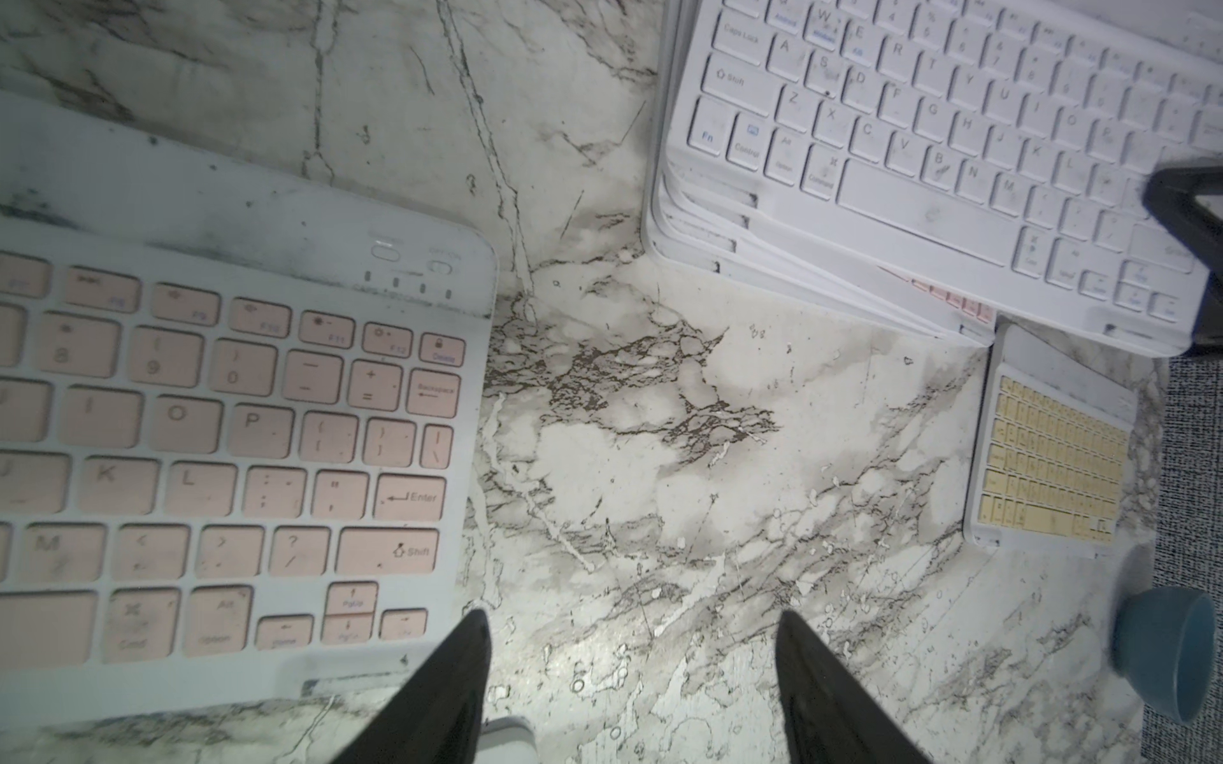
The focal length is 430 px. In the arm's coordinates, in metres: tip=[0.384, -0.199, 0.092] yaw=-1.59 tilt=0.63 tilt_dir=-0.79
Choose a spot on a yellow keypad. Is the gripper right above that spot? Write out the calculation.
Yellow keypad: pixel (1055, 457)
Where the gripper would land: (528, 520)
Error right in the image ≈ 0.432 m
Error up in the image ≈ -0.012 m (measured parallel to the ground, though from here the point appears above the landing spot)
Image right, in the arm's axes = (cos(yaw), sin(yaw)) = (cos(-1.59), sin(-1.59)) = (-0.019, -1.000)
Image up, in the arm's axes = (-sin(yaw), cos(yaw)) = (1.000, -0.019)
Move = error right × image right + error up × image up = 0.432 × (-0.019, -1.000) + (-0.012) × (1.000, -0.019) = (-0.020, -0.432) m
New position = tip + move = (0.384, -0.199) + (-0.020, -0.432) = (0.364, -0.631) m
Distance to move = √((-0.020)² + (-0.432)²) = 0.432 m
Lined up (within 0.02 m)? 0.432 ≥ 0.02, so no
